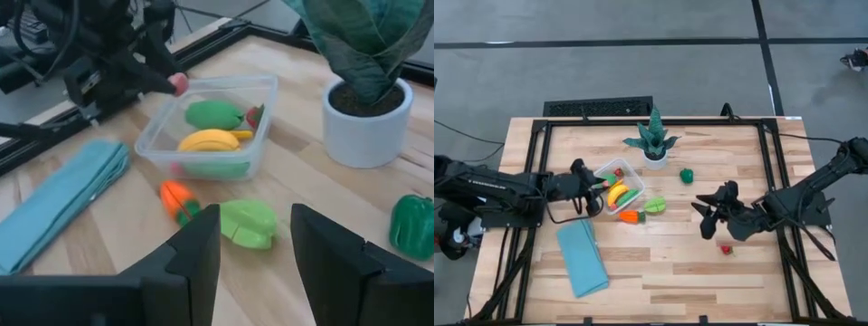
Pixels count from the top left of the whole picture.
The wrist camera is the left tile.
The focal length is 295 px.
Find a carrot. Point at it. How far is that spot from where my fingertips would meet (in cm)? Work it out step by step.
Where the fingertips would meet: at (258, 215), depth ≈ 10.9 cm
Carrot: at (175, 197), depth ≈ 34.9 cm
Forward = object depth - fingertip depth = 34.9 - 10.9 = 24.0 cm
Right of the fingertips ≈ -7.4 cm
Down from the fingertips ≈ 2.0 cm
Straight-line distance = √(forward² + right² + down²) = √(24.0² + (-7.4)² + 2.0²) = 25.2 cm
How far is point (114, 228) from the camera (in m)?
0.385
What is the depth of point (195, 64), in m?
0.669
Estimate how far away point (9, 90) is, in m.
0.816
